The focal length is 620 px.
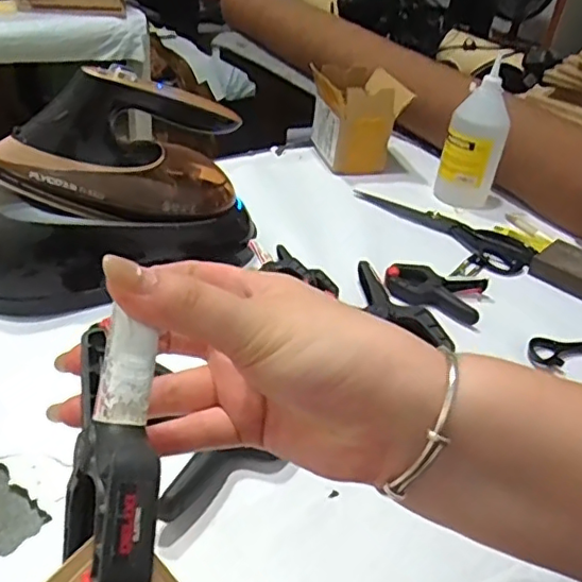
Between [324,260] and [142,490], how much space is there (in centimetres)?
56.0

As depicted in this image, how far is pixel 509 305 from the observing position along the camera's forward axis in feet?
2.187

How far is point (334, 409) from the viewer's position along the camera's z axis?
236mm

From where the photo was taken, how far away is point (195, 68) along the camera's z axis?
2.109 m

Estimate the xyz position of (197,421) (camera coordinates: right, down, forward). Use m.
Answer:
(-0.041, 0.057, 0.271)

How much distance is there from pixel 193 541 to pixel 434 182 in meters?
0.649

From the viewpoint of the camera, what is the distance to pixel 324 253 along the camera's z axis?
0.754 metres

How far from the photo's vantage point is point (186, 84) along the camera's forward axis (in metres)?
2.093

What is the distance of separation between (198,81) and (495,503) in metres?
2.046

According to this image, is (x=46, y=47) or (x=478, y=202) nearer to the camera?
(x=478, y=202)

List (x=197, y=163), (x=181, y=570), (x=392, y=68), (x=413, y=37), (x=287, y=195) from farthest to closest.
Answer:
(x=413, y=37)
(x=392, y=68)
(x=287, y=195)
(x=197, y=163)
(x=181, y=570)

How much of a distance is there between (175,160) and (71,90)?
16.8 centimetres

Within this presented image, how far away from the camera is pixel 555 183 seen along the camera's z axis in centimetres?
86.0

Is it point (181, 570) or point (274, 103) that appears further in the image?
point (274, 103)

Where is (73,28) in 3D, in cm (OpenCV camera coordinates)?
(-53.3, -64.5, 151.2)

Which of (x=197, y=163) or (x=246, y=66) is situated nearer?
(x=197, y=163)

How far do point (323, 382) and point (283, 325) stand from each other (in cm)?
2.7

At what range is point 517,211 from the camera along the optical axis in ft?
2.802

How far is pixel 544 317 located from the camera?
653 millimetres

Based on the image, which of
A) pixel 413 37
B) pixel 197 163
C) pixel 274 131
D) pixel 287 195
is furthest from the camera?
pixel 274 131

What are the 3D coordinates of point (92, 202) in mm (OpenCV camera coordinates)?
(-185, -83, 575)

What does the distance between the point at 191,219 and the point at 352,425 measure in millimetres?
432

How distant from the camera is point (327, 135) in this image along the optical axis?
922 millimetres
